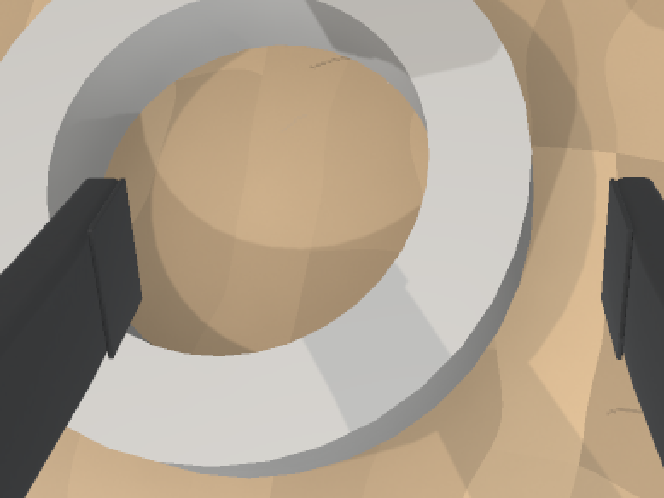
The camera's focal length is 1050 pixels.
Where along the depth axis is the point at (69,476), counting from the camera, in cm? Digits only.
21.9

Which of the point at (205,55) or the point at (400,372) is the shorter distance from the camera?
point at (400,372)

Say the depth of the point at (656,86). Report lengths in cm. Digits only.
21.8

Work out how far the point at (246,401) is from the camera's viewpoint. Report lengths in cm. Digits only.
19.1

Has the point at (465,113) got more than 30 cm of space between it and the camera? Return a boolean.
False

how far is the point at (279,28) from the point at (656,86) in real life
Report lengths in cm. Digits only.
8.3

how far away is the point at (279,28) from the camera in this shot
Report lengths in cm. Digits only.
23.0

